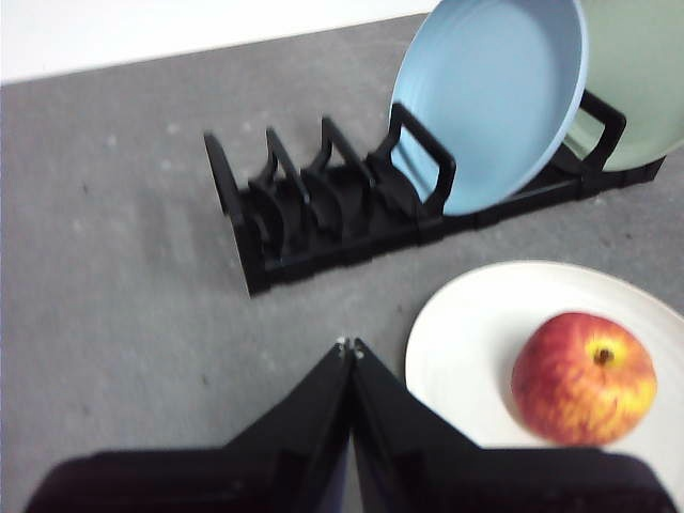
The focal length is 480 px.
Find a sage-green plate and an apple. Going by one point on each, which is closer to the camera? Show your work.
Sage-green plate: at (635, 34), depth ≈ 44.2 cm
Apple: at (583, 384), depth ≈ 26.0 cm
Compare the depths: 26.0 < 44.2
Answer: apple
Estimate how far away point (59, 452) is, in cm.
28.9
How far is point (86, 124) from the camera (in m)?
0.548
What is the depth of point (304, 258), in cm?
37.6
